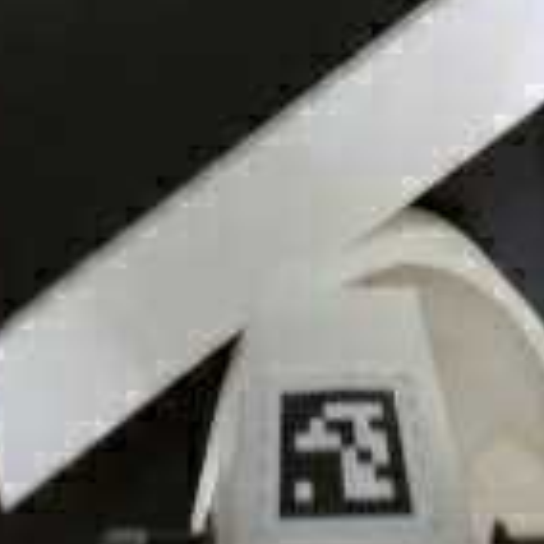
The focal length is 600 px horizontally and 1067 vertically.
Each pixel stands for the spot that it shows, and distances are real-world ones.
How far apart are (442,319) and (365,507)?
5.7cm

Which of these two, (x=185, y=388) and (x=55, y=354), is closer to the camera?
(x=55, y=354)

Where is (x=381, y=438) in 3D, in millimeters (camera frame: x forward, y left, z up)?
(92, -17, -14)

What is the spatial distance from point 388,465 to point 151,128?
9.8 cm

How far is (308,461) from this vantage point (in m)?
0.09

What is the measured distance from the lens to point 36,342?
0.457ft

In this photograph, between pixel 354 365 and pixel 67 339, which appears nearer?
pixel 354 365

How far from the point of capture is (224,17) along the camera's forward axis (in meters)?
0.16

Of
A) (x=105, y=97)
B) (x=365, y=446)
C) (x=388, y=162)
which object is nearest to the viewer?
(x=365, y=446)

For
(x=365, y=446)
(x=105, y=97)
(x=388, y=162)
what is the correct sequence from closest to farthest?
1. (x=365, y=446)
2. (x=388, y=162)
3. (x=105, y=97)

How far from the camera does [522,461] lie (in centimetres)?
13.7

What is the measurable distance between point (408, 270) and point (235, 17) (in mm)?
62

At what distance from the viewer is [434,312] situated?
0.439ft

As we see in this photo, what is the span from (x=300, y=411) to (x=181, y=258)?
4.9 centimetres

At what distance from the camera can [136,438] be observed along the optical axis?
17.3 centimetres

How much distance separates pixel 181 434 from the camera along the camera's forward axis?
0.17 m

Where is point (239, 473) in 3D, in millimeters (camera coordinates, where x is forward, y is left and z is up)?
(89, 5, -17)

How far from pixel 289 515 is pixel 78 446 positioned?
0.243 feet

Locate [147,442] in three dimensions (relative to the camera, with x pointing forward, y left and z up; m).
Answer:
(0.173, 0.035, -0.027)

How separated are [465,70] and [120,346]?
8.5 cm

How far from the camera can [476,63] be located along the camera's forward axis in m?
0.13

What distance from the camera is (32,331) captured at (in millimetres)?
139
